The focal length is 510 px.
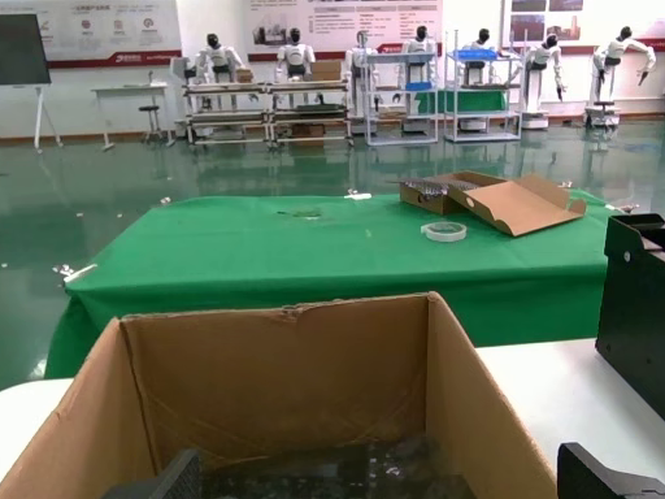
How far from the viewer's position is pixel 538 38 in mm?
6971

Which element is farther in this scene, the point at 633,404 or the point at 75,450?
the point at 633,404

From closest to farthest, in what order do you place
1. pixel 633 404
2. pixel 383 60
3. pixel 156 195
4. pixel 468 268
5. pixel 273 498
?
pixel 273 498 → pixel 633 404 → pixel 468 268 → pixel 156 195 → pixel 383 60

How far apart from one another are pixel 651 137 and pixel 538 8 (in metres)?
2.378

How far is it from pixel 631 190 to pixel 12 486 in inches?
187.46

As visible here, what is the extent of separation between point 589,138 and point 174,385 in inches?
275.26

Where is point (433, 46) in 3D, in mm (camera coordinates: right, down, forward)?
(1330, -2677, 6614)

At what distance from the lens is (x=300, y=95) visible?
6805 mm

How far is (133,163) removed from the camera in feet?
20.222

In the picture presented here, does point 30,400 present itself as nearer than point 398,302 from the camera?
No

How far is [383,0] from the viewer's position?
6.938 metres

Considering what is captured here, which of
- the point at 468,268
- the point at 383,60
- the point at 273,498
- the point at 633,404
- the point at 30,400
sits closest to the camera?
the point at 273,498

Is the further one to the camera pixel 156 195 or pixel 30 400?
pixel 156 195

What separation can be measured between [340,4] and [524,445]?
7526 millimetres

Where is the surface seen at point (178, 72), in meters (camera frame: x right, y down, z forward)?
(-1.995, -2.310, 6.721)

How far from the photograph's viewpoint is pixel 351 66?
6.626 meters

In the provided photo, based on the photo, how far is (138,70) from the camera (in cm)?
685.3

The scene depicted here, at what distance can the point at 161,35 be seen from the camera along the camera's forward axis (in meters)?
6.736

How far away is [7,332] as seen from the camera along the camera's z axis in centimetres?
259.2

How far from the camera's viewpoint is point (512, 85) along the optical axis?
21.103 ft

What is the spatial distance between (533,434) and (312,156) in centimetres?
595.2

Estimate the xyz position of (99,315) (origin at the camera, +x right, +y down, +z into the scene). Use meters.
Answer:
(-0.391, 0.110, 0.877)

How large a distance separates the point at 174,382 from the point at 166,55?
7248 millimetres
